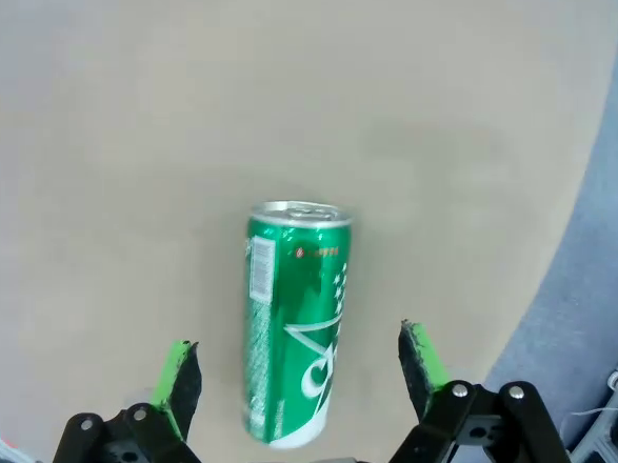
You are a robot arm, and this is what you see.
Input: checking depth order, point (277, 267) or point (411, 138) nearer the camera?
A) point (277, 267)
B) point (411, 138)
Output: A
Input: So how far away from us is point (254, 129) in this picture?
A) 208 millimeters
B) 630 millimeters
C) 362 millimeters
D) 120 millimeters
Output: A
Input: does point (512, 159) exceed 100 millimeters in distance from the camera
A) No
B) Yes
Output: B
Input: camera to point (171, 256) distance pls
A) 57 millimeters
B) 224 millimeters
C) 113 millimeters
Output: B
